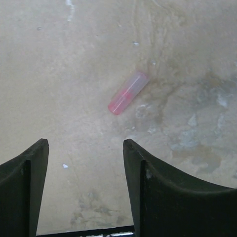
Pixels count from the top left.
If I'm looking through this camera, how far away is the pinkish-red pen cap at (127, 91)?
A. 0.175 m
B. 0.344 m
A.
The pinkish-red pen cap at (127, 91) sits on which side of the fingers, left or right?
A. left
B. right
B.
